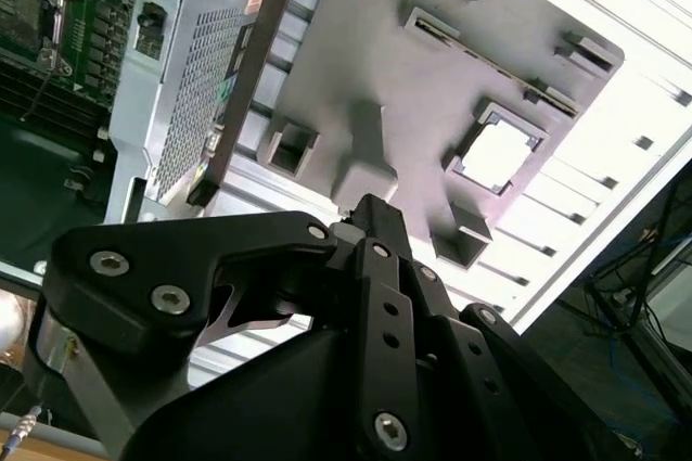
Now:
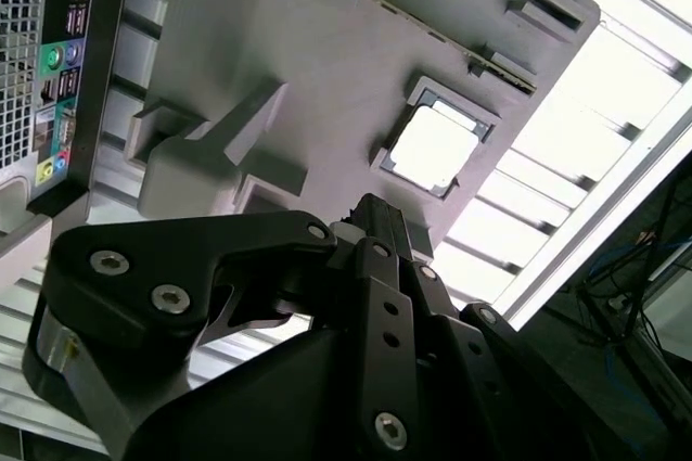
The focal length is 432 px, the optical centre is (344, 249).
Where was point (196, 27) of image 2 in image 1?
[319, 64]
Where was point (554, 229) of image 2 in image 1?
[583, 219]
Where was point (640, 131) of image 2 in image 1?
[652, 143]
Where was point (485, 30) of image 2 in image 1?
[538, 68]
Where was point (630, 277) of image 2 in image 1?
[634, 272]
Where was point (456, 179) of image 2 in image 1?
[510, 180]
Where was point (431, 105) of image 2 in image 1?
[495, 123]
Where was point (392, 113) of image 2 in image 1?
[463, 129]
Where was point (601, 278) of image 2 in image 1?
[607, 272]
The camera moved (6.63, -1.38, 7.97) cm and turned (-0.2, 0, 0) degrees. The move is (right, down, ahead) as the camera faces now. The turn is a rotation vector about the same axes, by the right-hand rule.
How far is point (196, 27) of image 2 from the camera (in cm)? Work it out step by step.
Match in image 1: (319, 64)
Lens distortion: small
With the camera's turn undone = (319, 64) rotated by (0.2, 0, 0) degrees = (319, 62)
Parallax in x = 319 - 196 = 123 px
Pixels from centre = 319 - 344 = -25 px
Depth = (focal length * move right - pixels from centre * move ahead) / parallax = (432 * 6.63 - (-25) * 7.97) / 123 = (2864.16 - (-199.25)) / 123 = 3063.41 / 123 = 24.9 cm
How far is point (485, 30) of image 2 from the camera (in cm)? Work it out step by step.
Match in image 1: (538, 68)
Lens distortion: small
With the camera's turn undone = (538, 68) rotated by (0.2, 0, 0) degrees = (538, 66)
Parallax in x = 538 - 485 = 53 px
Pixels from centre = 538 - 344 = 194 px
Depth = (focal length * move right - pixels from centre * move ahead) / parallax = (432 * 6.63 - 194 * 7.97) / 53 = (2864.16 - 1546.18) / 53 = 1317.98 / 53 = 24.9 cm
